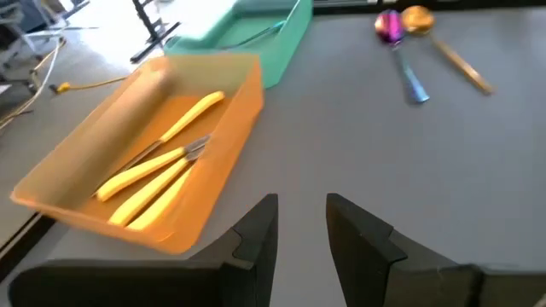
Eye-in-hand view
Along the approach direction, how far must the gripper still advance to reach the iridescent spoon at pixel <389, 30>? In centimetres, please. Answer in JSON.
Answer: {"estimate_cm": 36.1}
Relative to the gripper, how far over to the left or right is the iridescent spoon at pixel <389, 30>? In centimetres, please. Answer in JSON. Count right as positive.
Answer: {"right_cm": 16.1}
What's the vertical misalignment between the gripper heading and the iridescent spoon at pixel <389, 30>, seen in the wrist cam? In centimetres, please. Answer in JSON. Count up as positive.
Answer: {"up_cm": 9.3}
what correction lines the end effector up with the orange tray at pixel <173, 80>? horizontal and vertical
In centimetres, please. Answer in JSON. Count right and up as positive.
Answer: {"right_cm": -17.2, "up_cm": 2.0}
